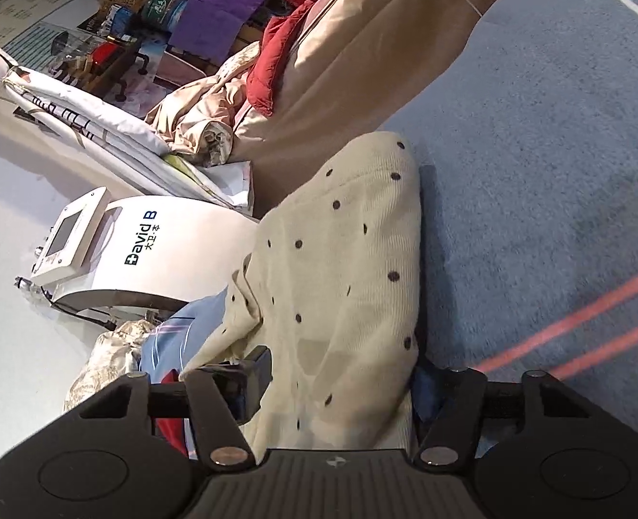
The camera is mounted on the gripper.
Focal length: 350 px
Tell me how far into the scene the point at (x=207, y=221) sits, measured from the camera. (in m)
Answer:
1.018
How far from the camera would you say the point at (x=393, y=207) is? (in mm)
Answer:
125
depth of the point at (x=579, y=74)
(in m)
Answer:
0.098
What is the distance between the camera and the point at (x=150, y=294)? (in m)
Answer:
0.836
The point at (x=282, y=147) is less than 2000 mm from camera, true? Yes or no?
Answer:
yes
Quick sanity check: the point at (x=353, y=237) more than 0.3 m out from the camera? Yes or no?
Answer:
no
